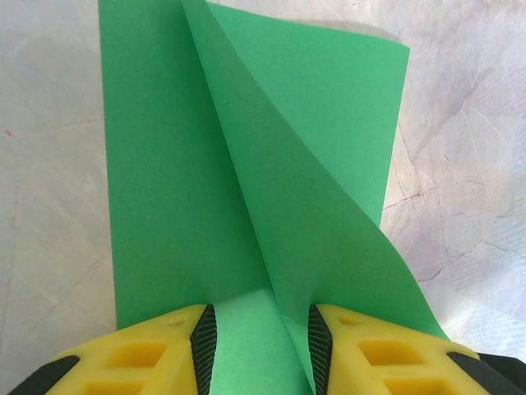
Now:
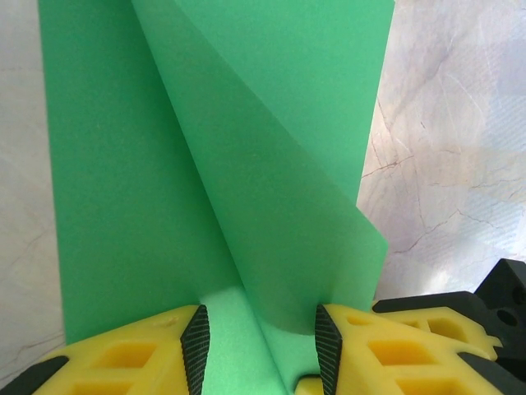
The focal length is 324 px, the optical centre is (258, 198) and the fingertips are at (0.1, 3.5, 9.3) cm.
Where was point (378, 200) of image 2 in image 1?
[401, 230]
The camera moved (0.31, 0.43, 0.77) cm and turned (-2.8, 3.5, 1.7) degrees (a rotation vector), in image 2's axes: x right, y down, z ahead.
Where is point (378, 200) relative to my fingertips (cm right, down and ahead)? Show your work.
Same point in image 1: (401, 230)
Lens distortion: small
With the camera's turn undone = (401, 230) rotated by (2.8, -3.5, -1.7) degrees = (378, 210)
Disparity in y = 210 − 200 = 10 px
Pixels from centre = 210 − 198 = 12 px
Depth = (focal length × move down − pixels from centre × move ahead) / disparity = (324 × 0.43 − 12 × 0.77) / 10 = (139.32 − 9.24) / 10 = 130.08 / 10 = 13.0 cm
Right of the camera = (x − centre x) × depth / focal length = (378 − 258) × 13.0 / 324 = 4.8 cm
Down from the camera = (y − centre y) × depth / focal length = (200 − 198) × 13.0 / 324 = 0.1 cm
From the fingertips = (right, down, depth) − fingertips = (4.8, 0.1, 13.0) − (0.1, 3.5, 9.3) = (4.7, -3.4, 3.7) cm
If I closed now, would that point be between the fingertips? no
